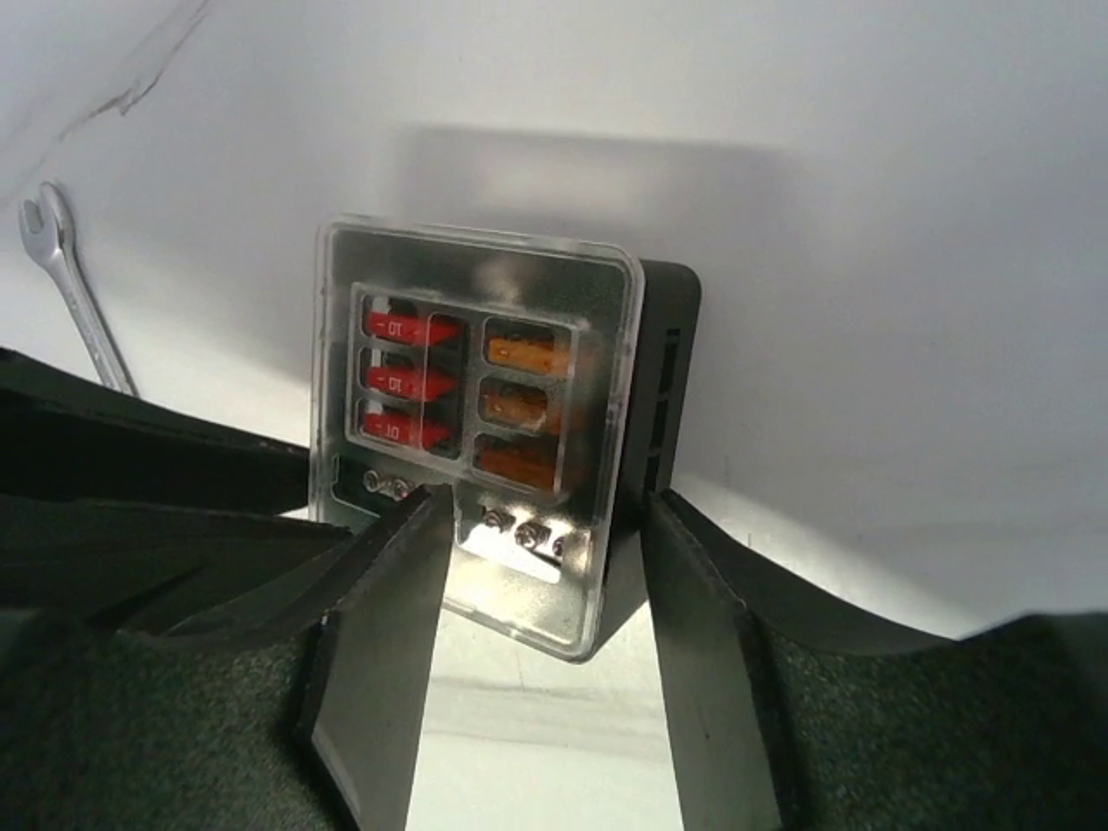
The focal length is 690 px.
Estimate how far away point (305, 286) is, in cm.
22.4
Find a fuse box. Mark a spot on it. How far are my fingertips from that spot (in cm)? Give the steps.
Where the fingertips would meet: pixel (532, 499), depth ≈ 14.9 cm
Fuse box: pixel (509, 367), depth ≈ 14.6 cm
Ahead = object depth - fingertip depth = 14.6 - 14.9 = -0.3 cm
Right of the fingertips ≈ -0.5 cm
Down from the fingertips ≈ -2.8 cm
Distance = √(ahead² + right² + down²) = √((-0.3)² + (-0.5)² + (-2.8)²) = 2.9 cm
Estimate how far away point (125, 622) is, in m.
0.14
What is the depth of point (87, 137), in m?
0.27
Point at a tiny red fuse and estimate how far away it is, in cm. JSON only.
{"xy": [399, 428], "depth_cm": 16.2}
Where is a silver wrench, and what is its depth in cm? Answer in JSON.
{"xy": [44, 220], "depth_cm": 29.4}
